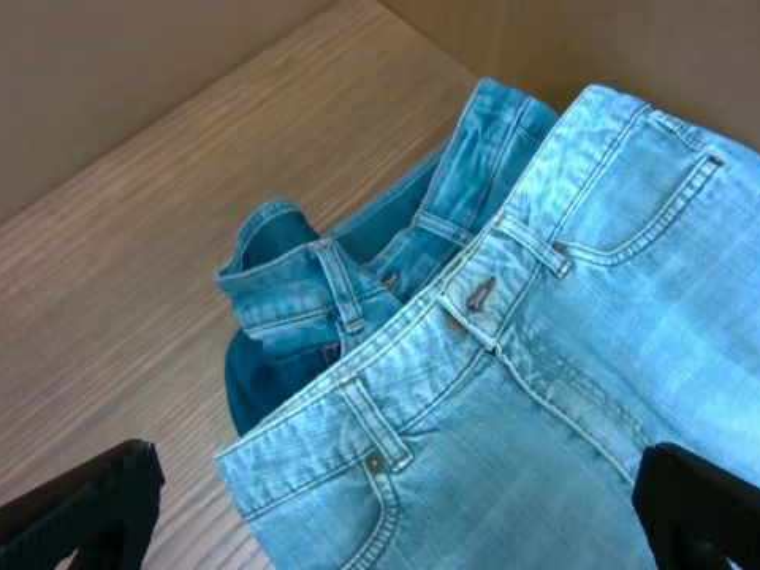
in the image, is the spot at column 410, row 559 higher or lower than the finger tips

lower

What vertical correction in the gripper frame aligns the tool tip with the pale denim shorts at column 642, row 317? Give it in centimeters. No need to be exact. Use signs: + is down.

7

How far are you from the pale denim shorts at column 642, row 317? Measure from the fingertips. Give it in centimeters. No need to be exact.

24

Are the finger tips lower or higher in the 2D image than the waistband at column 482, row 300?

lower

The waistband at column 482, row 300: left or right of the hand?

right

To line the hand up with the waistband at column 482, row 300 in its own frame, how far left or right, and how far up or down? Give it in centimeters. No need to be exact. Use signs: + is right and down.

[4, 5]

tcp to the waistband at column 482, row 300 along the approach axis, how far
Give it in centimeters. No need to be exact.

17

